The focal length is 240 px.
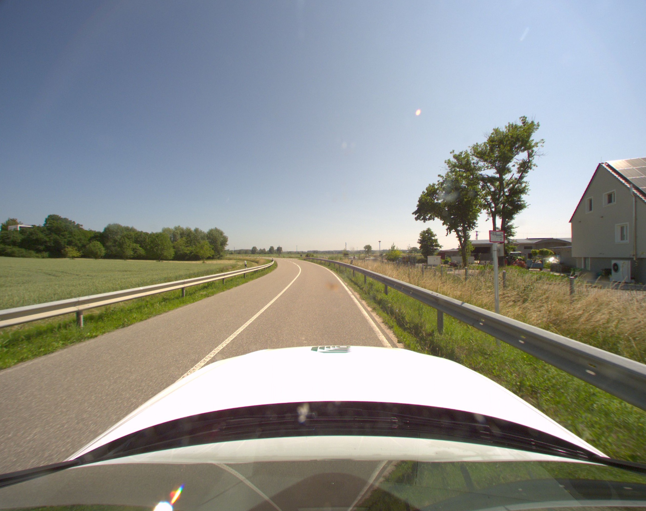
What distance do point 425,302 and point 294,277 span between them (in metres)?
12.9

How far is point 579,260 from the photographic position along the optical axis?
26.6 m

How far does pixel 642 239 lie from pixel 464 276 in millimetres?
17562

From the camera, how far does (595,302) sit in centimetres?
515

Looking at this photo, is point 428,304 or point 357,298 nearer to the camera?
point 428,304

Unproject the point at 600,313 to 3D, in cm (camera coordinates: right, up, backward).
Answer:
(477, -102, -423)

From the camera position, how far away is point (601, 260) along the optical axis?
2296cm

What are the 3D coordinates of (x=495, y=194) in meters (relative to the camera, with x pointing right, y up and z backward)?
(20.98, 7.36, -30.12)

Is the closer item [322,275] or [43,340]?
[43,340]

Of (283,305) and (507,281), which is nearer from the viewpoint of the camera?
(283,305)

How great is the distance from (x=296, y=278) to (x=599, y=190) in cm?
2925

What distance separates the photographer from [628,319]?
4.29 meters

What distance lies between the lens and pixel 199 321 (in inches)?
236

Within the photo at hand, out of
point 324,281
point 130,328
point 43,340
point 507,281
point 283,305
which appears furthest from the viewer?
point 324,281

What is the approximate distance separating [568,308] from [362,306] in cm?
472

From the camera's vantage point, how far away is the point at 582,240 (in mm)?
25432

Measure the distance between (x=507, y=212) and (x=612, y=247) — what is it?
967 cm

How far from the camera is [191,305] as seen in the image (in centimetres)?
831

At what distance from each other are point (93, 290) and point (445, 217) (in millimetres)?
38817

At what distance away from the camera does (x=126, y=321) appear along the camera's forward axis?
19.8 feet

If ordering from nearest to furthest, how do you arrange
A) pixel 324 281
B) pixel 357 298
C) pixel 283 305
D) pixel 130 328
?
pixel 130 328 → pixel 283 305 → pixel 357 298 → pixel 324 281

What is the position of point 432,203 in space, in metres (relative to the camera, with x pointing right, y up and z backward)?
(15.22, 7.26, -34.95)

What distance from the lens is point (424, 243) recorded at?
6045 centimetres
